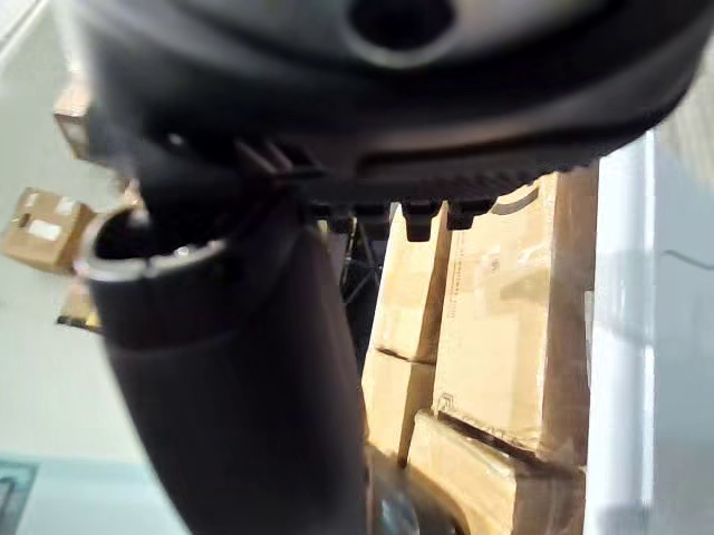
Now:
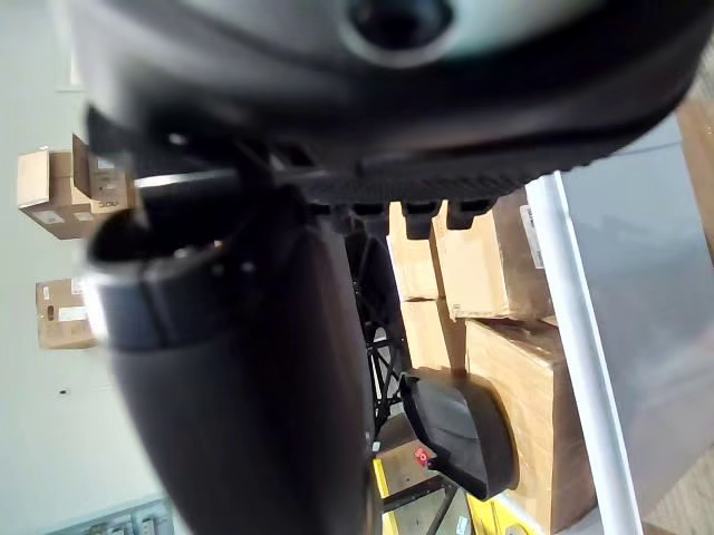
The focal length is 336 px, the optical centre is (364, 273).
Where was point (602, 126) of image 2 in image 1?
on the gripper
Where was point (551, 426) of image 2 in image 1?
out of view
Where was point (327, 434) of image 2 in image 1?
on the gripper
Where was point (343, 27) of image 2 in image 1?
moved
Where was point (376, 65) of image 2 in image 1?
on the gripper
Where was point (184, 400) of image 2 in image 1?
on the gripper
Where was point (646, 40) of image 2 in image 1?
on the gripper
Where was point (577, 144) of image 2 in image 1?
on the gripper
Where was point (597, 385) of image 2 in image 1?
out of view
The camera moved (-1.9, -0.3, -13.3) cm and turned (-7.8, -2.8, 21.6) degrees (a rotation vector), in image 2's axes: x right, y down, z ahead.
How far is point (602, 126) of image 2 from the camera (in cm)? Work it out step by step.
In image 1: it moves with the camera, so can't triangulate
Depth ≈ 5.2 cm
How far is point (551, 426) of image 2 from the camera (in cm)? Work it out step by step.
In image 1: out of view, so can't triangulate
Depth ≈ 33.1 cm
